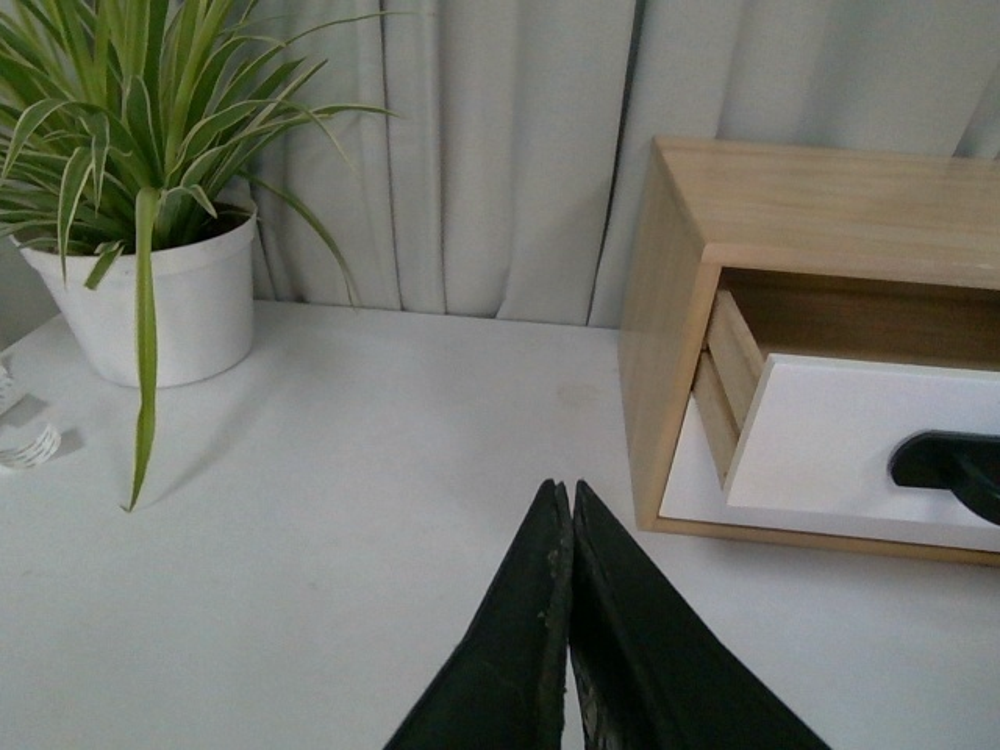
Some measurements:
left or right for the drawer located at <824, 367>
right
How far forward, along the gripper's axis, is the drawer located at <824, 367> from the tips of the jaws?
about 13.2 cm
